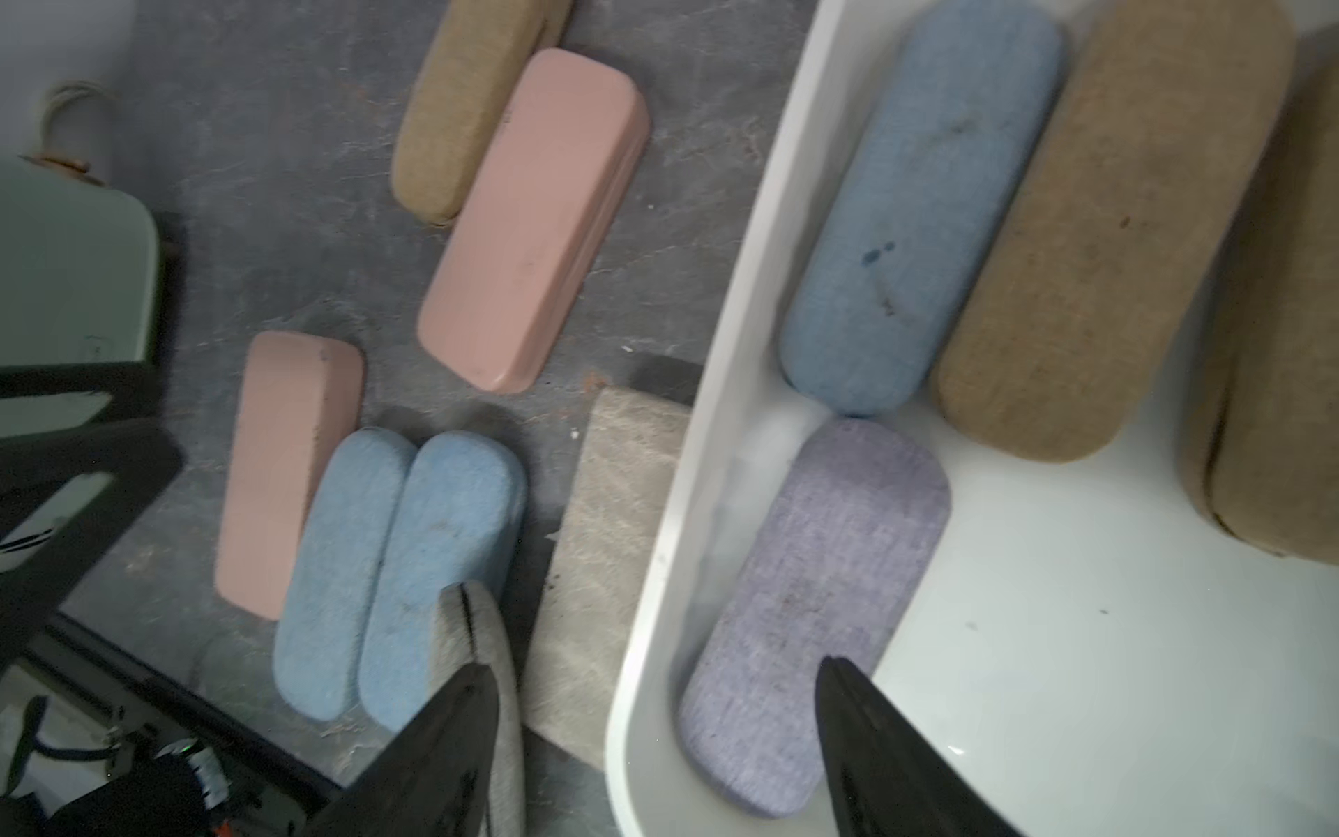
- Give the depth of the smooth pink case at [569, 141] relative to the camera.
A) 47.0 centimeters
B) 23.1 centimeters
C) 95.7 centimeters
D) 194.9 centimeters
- B
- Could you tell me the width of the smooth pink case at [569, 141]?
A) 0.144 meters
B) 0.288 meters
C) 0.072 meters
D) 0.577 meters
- C
